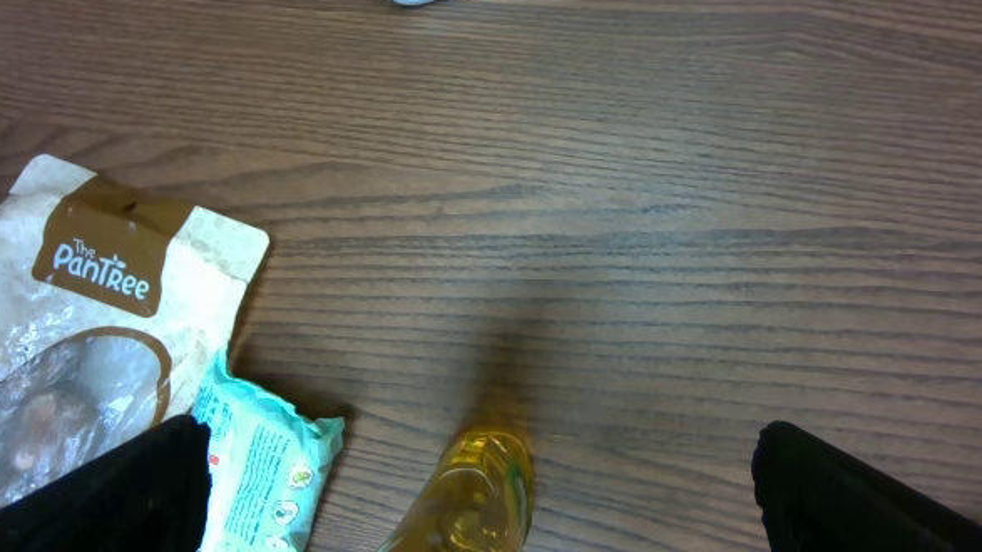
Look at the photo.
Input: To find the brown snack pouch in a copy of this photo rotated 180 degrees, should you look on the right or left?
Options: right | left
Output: right
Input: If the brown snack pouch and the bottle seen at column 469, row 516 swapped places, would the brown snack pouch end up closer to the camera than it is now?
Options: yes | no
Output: yes
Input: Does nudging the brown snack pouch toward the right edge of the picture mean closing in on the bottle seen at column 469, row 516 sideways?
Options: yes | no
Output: yes
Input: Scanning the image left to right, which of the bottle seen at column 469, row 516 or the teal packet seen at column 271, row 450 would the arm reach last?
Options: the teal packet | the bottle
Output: the bottle
